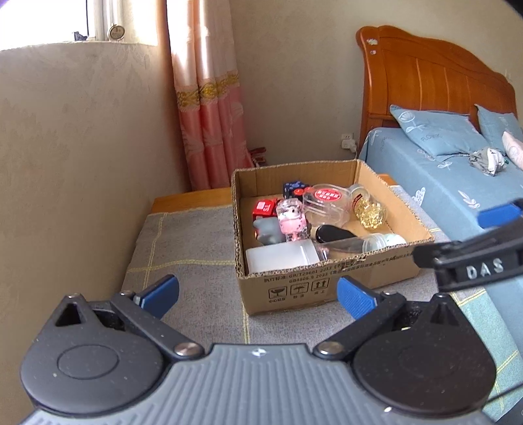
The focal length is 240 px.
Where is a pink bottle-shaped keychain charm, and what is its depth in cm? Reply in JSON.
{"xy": [289, 210], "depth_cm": 30.0}
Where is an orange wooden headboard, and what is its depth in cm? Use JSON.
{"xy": [411, 71], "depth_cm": 101.4}
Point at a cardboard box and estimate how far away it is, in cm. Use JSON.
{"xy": [309, 285], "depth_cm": 25.8}
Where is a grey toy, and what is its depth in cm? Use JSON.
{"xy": [269, 233], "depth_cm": 31.0}
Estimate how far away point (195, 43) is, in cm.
53.1
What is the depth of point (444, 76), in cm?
100.7
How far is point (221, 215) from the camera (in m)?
0.44
